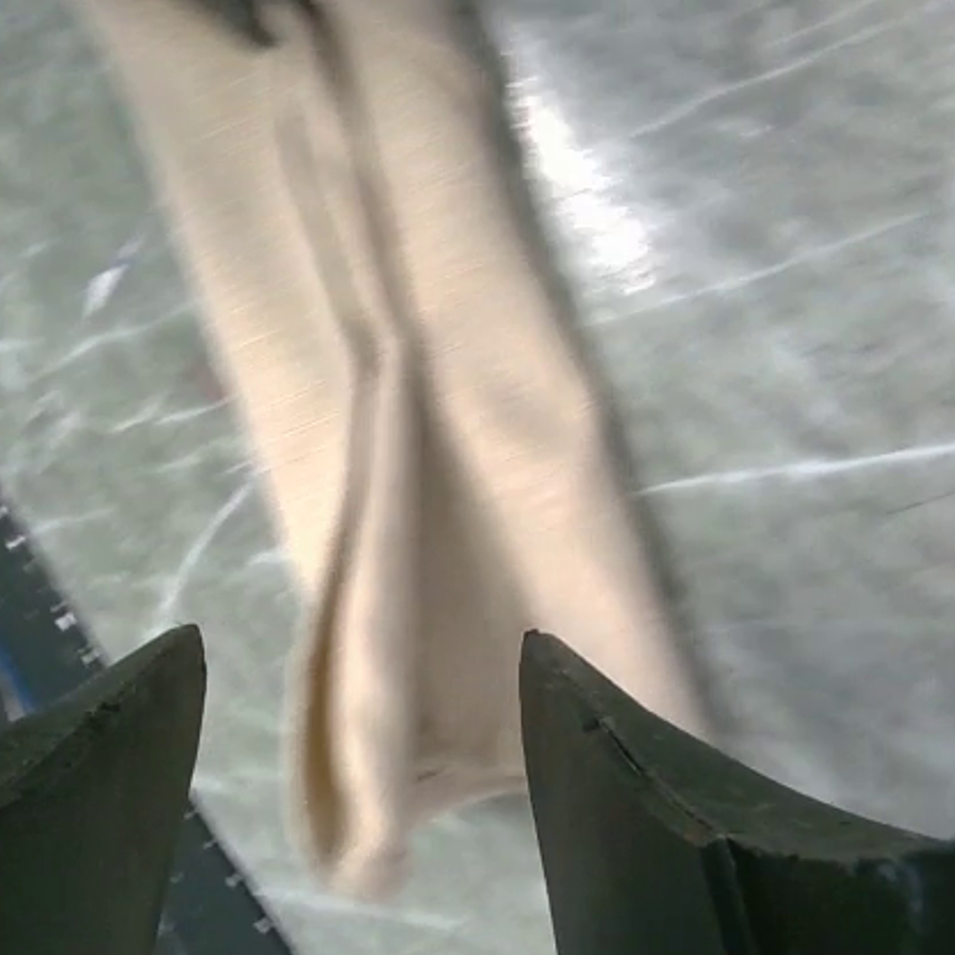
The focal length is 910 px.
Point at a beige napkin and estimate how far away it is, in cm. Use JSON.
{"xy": [400, 361], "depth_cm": 21.0}
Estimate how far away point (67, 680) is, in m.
0.372
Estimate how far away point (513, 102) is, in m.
0.192
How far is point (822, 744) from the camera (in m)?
0.198
